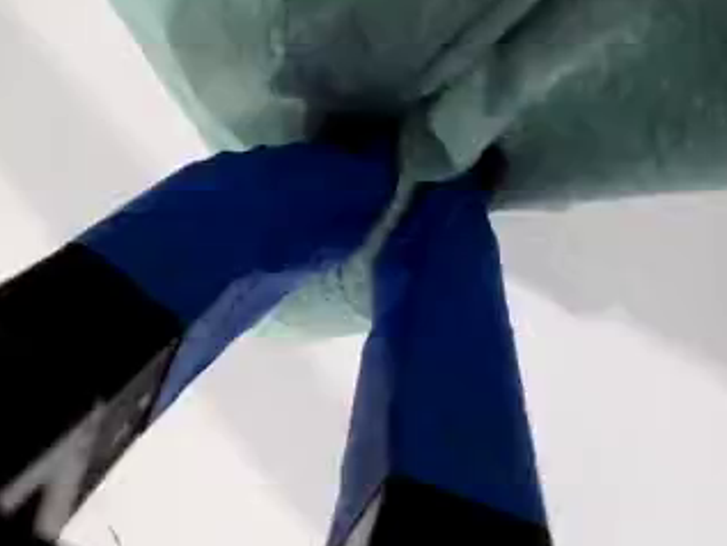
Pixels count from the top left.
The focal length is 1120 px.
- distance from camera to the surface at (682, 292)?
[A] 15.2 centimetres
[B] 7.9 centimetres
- A
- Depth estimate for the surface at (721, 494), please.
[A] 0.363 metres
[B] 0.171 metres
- B
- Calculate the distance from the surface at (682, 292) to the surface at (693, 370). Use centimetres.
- 1.4 centimetres.
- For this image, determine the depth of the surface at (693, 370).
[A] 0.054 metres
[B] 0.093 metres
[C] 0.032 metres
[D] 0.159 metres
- D
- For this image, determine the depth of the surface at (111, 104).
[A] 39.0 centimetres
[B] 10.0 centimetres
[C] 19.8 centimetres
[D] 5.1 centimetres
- C
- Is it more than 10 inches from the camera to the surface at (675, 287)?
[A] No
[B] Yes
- A
